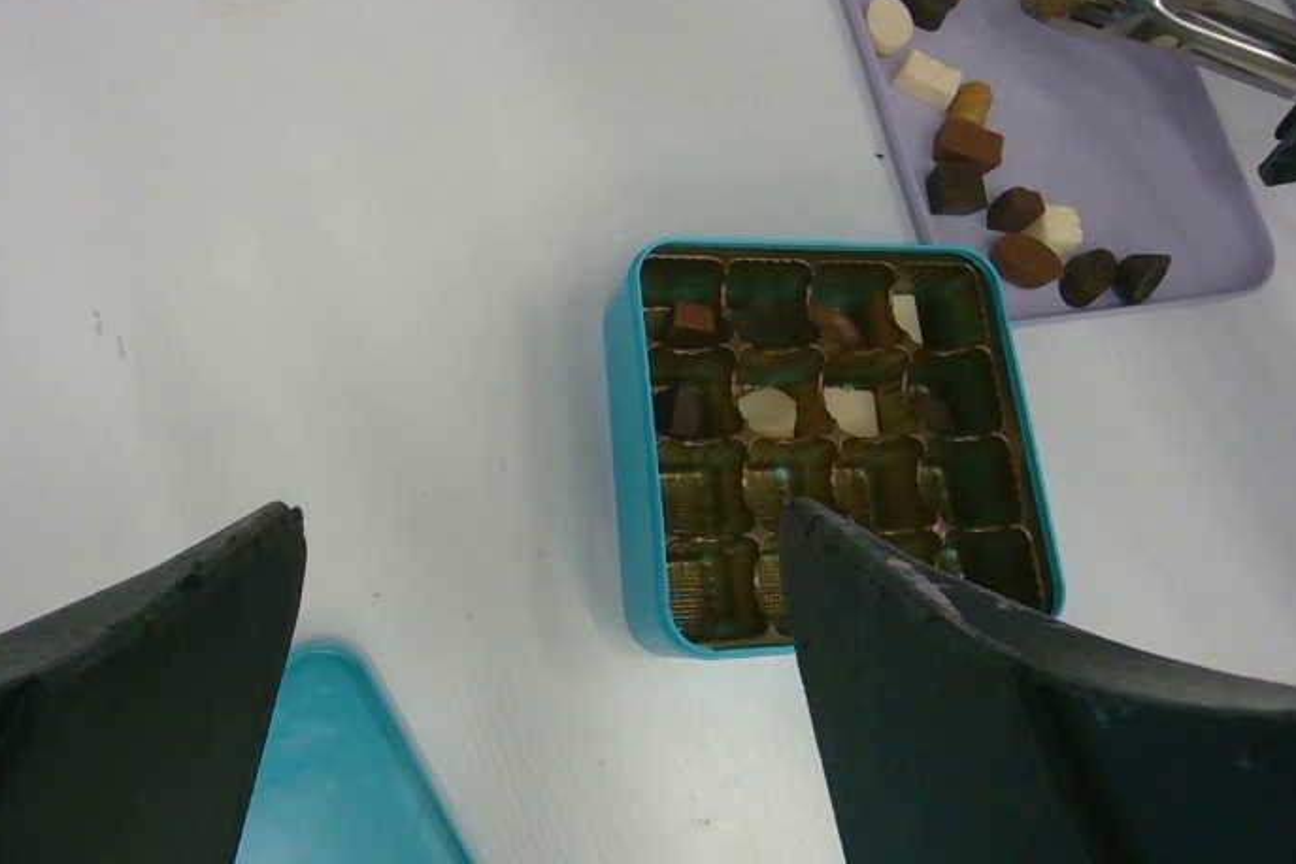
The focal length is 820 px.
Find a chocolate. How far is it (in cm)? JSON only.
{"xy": [1023, 259], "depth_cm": 44.2}
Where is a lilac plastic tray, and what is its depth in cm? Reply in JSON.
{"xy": [1106, 119], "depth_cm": 49.7}
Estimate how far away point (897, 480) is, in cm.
37.2
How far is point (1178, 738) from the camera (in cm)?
5.5
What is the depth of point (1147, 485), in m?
0.436
